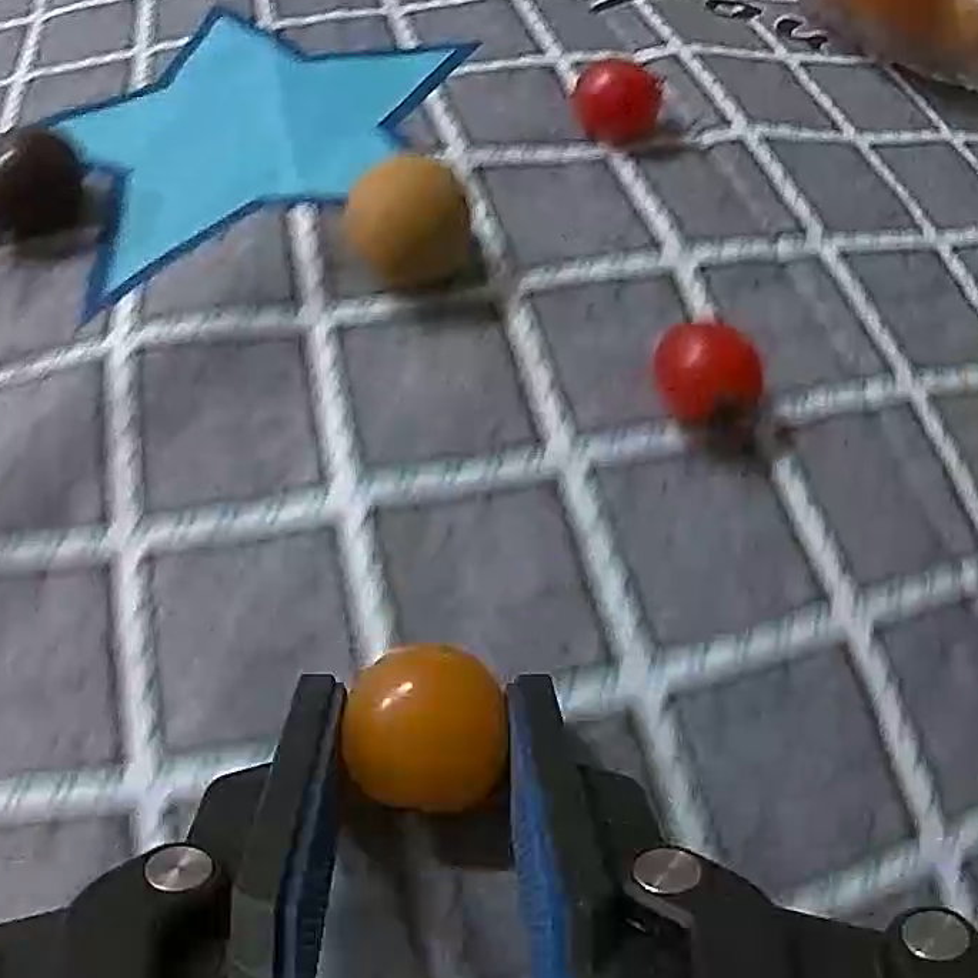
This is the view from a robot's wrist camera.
Query: If the two objects were actually the same size, which would look bigger in the image, the small yellow-orange tomato at pixel x=426, y=755 or the dark fruit at pixel x=37, y=182?
(1) the dark fruit (2) the small yellow-orange tomato
Result: (2) the small yellow-orange tomato
Query: After rotating the image 360 degrees, does the tan fruit at pixel x=407, y=219 appear to the left of the dark fruit at pixel x=37, y=182?
(1) no (2) yes
Result: (1) no
Query: Is the tan fruit at pixel x=407, y=219's pixel column index in the image higher than the dark fruit at pixel x=37, y=182's?
(1) yes (2) no
Result: (1) yes
Query: Which wording, closer to or farther from, turns 'the dark fruit at pixel x=37, y=182 is ___ the lens than the small yellow-orange tomato at pixel x=426, y=755' into a correct statement?
(1) closer to (2) farther from
Result: (2) farther from
